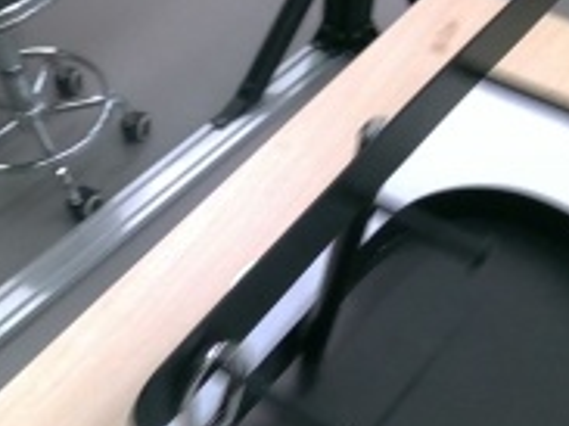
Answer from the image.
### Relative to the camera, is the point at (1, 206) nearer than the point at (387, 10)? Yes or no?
yes

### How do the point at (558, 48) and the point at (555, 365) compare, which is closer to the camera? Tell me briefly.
The point at (555, 365).

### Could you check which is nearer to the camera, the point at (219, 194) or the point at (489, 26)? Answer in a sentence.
That would be the point at (489, 26).

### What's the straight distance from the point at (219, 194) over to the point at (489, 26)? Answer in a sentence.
That's roughly 26.4 centimetres.

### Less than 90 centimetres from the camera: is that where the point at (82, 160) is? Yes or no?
no

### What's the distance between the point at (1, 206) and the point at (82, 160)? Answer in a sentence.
It comes to 18.3 centimetres.

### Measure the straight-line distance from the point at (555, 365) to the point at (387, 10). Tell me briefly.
About 139.8 centimetres, straight-line.

